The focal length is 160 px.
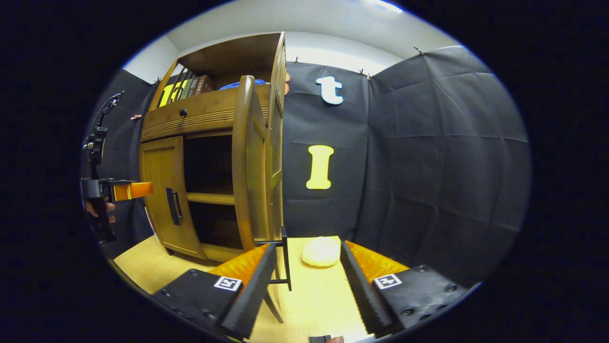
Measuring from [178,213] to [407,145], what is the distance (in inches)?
13.60

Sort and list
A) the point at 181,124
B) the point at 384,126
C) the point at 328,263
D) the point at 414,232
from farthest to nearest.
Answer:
the point at 384,126
the point at 414,232
the point at 328,263
the point at 181,124

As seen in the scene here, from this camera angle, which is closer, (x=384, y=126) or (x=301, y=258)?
(x=301, y=258)

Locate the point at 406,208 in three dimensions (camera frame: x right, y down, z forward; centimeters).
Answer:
(17.3, 6.5, 21.5)

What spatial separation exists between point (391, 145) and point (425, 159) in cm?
7.9

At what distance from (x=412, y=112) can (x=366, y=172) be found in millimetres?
172

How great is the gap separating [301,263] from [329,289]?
0.195ft

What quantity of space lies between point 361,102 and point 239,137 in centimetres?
33.2

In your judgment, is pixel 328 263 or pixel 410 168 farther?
pixel 410 168

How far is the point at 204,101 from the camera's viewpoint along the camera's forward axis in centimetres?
10.5

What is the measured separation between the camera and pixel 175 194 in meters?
0.111

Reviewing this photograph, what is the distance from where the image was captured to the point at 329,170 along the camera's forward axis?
11.70 inches

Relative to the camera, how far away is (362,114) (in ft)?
1.010

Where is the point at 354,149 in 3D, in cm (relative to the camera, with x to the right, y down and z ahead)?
(10.3, -6.0, 30.3)

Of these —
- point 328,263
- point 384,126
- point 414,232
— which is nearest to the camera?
point 328,263

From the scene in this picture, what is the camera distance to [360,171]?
308mm

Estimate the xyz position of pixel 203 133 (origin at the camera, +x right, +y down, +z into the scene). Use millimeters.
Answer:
(-92, -43, 112)

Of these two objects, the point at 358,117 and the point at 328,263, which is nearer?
the point at 328,263

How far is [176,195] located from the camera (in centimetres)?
11.2

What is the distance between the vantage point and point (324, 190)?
299mm

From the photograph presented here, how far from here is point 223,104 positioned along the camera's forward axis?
4.27 inches

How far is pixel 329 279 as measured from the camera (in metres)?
0.137

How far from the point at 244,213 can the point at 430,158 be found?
0.839 feet
